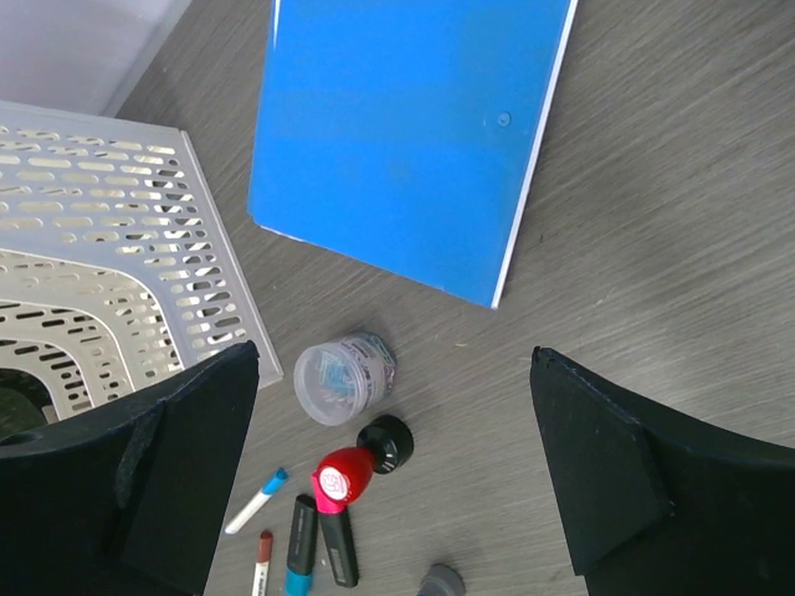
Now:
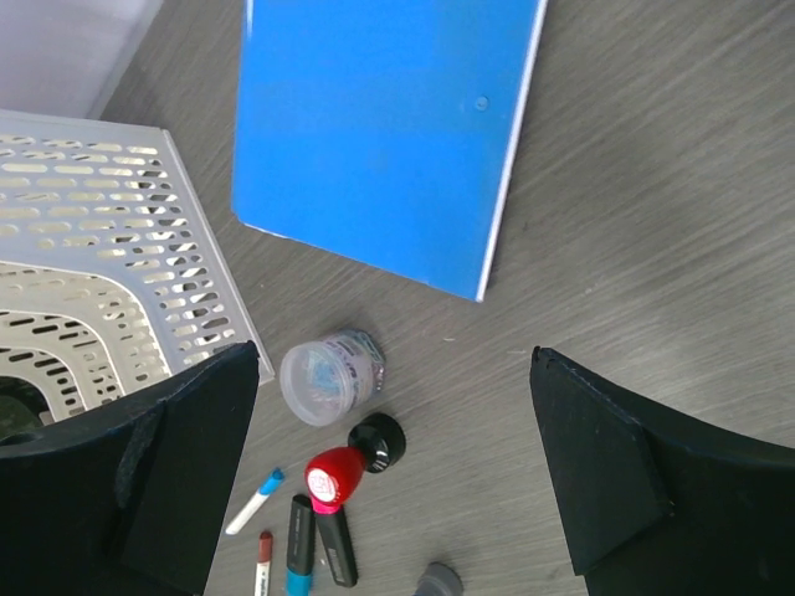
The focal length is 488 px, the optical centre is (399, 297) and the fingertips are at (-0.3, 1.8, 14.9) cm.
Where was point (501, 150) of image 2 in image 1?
[522, 164]
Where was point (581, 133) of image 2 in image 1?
[598, 151]
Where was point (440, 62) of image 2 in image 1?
[463, 78]
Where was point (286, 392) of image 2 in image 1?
[299, 392]
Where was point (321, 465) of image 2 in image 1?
[333, 463]
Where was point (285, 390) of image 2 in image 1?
[298, 390]
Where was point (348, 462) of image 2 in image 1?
[359, 462]
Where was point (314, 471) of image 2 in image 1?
[327, 469]
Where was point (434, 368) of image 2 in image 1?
[445, 372]
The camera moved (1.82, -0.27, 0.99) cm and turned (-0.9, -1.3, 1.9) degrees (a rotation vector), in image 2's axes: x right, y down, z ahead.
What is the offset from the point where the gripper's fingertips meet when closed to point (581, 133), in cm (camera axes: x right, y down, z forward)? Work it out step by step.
Same point in image 1: (598, 151)
Lens distortion: small
With the camera's turn undone = (598, 151) rotated by (0.9, 1.3, -1.9) degrees = (607, 134)
Parallax in x = 607 − 581 = 26 px
Pixels from centre = 607 − 399 = 208 px
Depth = (focal length × move right − pixels from centre × move ahead) ÷ parallax = (488 × 1.82 − 208 × 0.99) ÷ 26 = (888.16 − 205.92) ÷ 26 = 682.24 ÷ 26 = 26.2 cm
Right of the camera ≈ 9.9 cm
Down from the camera ≈ -8.9 cm
From the fingertips = (right, down, depth) − fingertips = (9.9, -8.9, 26.2) − (-0.3, 1.8, 14.9) = (10.2, -10.7, 11.3) cm
Would closing now pinch that exact spot? no
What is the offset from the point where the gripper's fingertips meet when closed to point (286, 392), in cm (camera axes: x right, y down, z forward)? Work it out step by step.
Same point in image 1: (299, 392)
Lens distortion: small
With the camera's turn undone = (299, 392) rotated by (0.9, 1.3, -1.9) degrees = (314, 387)
Parallax in x = 314 − 286 = 28 px
Pixels from centre = 314 − 399 = -85 px
Depth = (focal length × move right − pixels from centre × move ahead) ÷ parallax = (488 × 1.82 − (-85) × 0.99) ÷ 28 = (888.16 − (-84.15)) ÷ 28 = 972.31 ÷ 28 = 34.7 cm
Right of the camera = (x − centre x) × depth ÷ focal length = (286 − 399) × 34.7 ÷ 488 = -8.0 cm
Down from the camera = (y − centre y) × depth ÷ focal length = (392 − 297) × 34.7 ÷ 488 = 6.8 cm
From the fingertips = (right, down, depth) − fingertips = (-8.0, 6.8, 34.7) − (-0.3, 1.8, 14.9) = (-7.7, 5.0, 19.8) cm
Would closing now pinch that exact spot? no
